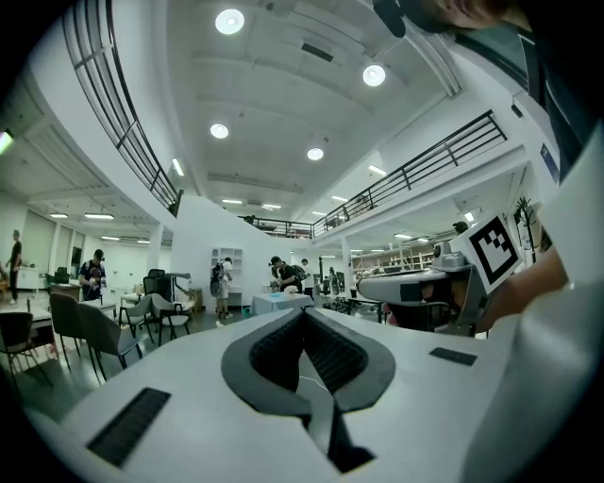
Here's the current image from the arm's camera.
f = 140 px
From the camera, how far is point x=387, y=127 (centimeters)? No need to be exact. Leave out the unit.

360

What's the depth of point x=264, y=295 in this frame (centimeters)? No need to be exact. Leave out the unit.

234

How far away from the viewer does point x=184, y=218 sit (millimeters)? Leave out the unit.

4051

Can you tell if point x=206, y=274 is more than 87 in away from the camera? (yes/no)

Yes

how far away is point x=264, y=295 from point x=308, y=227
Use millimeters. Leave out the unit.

6154

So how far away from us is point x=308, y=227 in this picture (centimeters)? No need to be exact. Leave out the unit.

819

